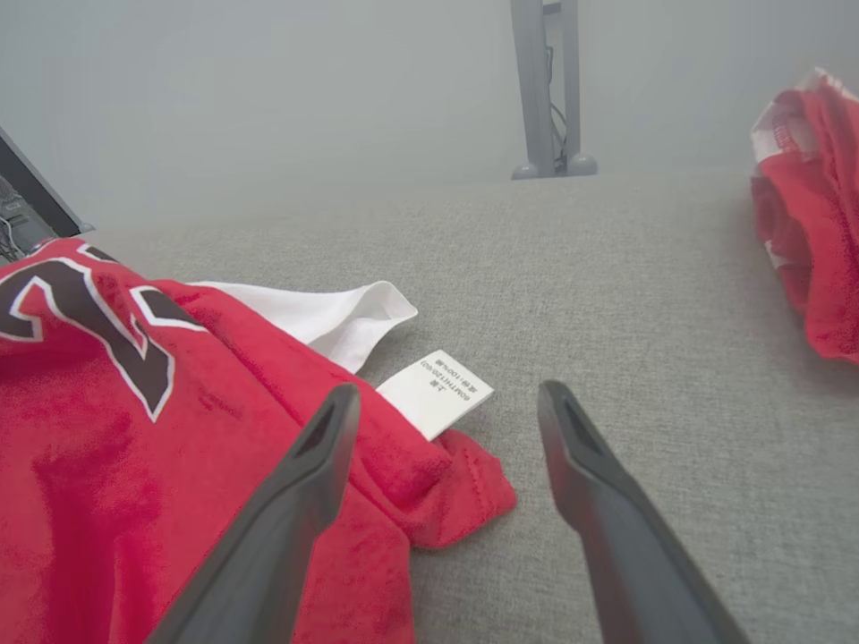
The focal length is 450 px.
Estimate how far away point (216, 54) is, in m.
0.62
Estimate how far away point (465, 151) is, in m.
0.64
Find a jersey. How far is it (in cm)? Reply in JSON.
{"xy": [48, 428], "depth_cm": 15.8}
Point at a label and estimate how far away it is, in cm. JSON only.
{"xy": [433, 393], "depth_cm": 14.5}
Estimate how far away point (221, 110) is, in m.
0.69
